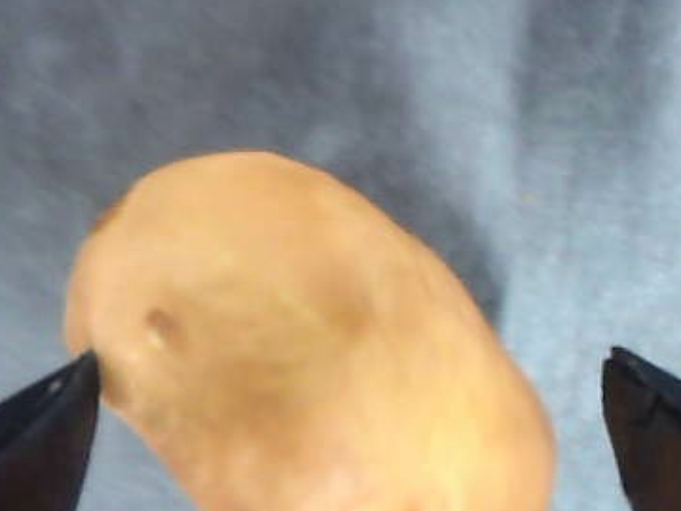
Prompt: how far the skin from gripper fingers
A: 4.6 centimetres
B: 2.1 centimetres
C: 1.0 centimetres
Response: C: 1.0 centimetres

